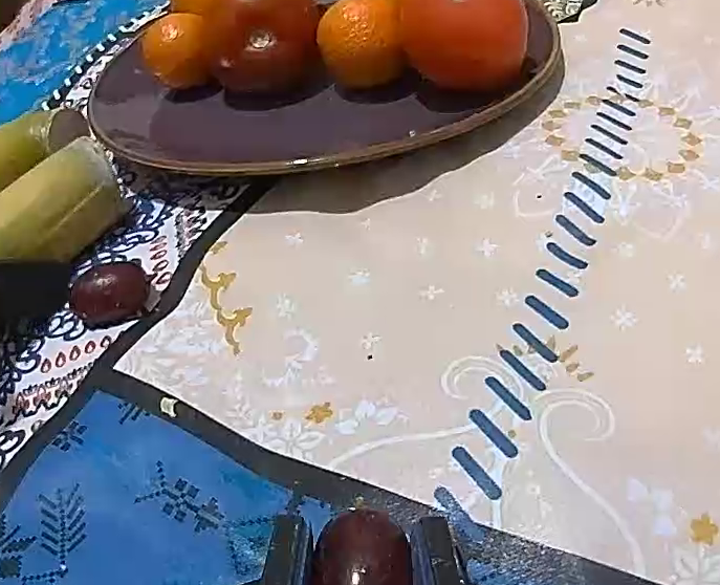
The spot at pixel [653, 12] vs the spot at pixel [646, 505], which is nearer the lens? Tell me briefly.
=> It's the spot at pixel [646, 505].
Estimate the extra distance from the camera to the spot at pixel [138, 7] compared with the spot at pixel [8, 289]. Tell me briefly.
=> It's 24.1 cm deeper.
How far from the camera would you say the spot at pixel [204, 328] is? Tell me briefly.
=> About 17.9 cm.
